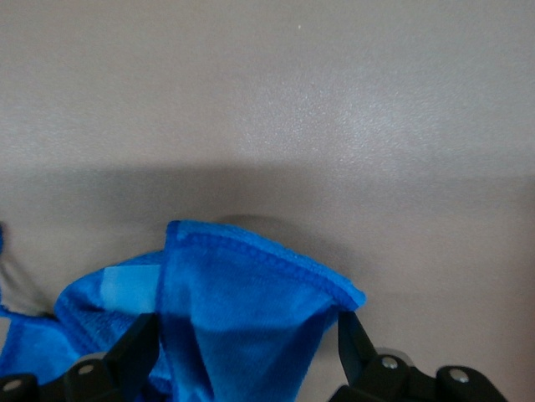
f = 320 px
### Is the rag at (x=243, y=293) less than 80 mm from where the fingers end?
Yes.

